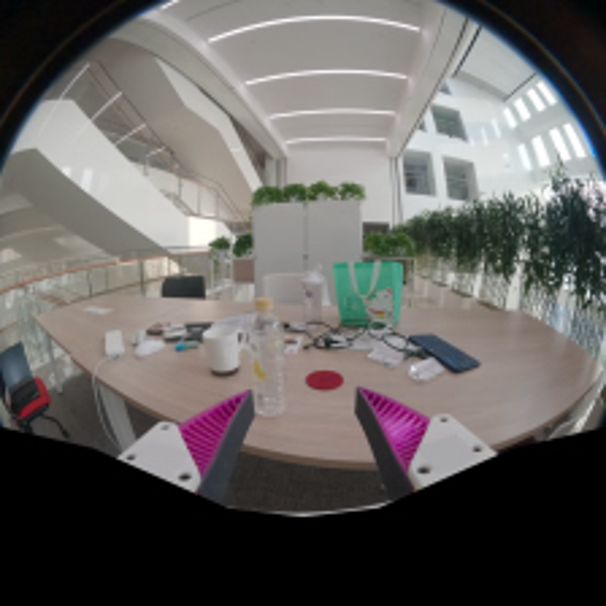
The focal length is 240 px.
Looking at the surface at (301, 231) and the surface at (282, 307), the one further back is the surface at (301, 231).
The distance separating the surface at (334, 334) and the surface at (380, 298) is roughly 0.2 m.
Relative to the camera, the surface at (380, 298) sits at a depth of 0.9 m.
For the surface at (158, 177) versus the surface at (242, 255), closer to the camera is the surface at (242, 255).
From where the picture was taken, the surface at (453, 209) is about 3.3 m away.
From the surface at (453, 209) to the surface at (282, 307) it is 3.8 m.
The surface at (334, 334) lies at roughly 0.8 m from the camera.
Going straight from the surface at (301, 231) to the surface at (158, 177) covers 4.5 m.
